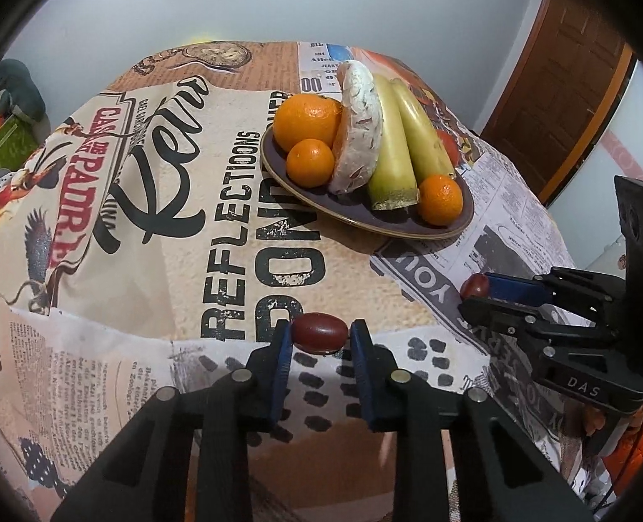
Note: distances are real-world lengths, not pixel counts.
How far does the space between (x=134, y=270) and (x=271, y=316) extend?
0.09 m

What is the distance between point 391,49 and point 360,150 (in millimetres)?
1470

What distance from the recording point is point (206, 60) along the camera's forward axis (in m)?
0.28

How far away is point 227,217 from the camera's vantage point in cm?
15.8

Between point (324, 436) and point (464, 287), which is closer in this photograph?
point (324, 436)

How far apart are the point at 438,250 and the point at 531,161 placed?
6.676ft

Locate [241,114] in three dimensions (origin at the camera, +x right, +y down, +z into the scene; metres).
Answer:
(-0.091, -0.167, 0.248)

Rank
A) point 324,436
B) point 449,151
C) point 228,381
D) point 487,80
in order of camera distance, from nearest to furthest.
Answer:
1. point 228,381
2. point 324,436
3. point 449,151
4. point 487,80

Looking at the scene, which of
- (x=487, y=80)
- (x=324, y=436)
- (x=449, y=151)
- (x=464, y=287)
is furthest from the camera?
(x=487, y=80)

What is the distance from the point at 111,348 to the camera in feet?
0.31

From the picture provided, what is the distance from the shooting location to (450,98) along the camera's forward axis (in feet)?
4.70

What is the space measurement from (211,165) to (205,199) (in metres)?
0.04

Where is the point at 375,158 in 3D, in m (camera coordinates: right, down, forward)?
(0.034, -0.065, 0.151)

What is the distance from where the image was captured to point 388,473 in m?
0.09

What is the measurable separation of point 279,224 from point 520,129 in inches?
85.82

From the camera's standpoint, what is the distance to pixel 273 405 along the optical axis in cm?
6.9

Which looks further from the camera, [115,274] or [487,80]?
[487,80]

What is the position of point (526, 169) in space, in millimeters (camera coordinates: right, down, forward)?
(1570, -703, 1404)

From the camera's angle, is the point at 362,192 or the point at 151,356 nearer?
the point at 151,356

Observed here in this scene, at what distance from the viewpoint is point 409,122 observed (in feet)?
0.58

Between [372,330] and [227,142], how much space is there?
0.20 metres

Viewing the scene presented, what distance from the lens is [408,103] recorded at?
0.18 meters

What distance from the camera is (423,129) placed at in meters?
0.18
